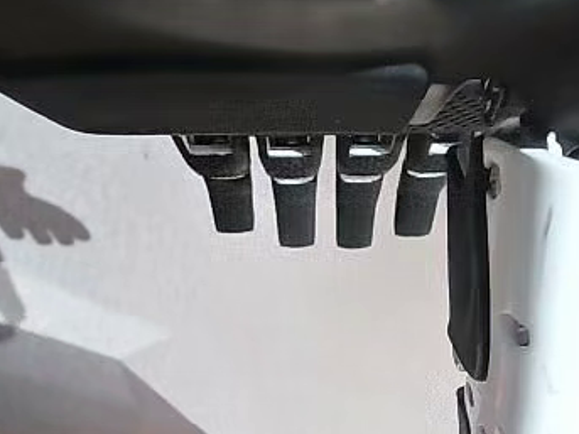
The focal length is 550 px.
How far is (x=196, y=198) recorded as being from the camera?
0.65 meters

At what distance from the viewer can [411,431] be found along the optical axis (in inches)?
35.21

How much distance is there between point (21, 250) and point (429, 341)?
2.194 ft

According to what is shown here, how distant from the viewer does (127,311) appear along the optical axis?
59.0 cm

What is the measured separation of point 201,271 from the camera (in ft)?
2.13

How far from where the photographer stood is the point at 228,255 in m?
0.68

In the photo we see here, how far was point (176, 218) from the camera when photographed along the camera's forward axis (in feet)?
2.08

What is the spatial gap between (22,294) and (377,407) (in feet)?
1.81

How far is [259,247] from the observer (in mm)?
705

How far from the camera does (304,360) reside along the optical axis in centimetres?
74.7

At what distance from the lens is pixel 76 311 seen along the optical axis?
55.7cm

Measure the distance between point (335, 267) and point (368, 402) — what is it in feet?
0.75

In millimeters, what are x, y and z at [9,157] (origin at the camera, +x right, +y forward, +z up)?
(-252, 527, 51)

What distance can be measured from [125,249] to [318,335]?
304 mm

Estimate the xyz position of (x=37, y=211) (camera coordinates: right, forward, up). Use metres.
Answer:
(-0.236, 0.541, 0.003)

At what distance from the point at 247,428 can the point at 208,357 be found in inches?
4.47

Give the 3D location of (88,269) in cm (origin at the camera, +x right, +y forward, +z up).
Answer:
(-20.2, 56.7, -5.4)
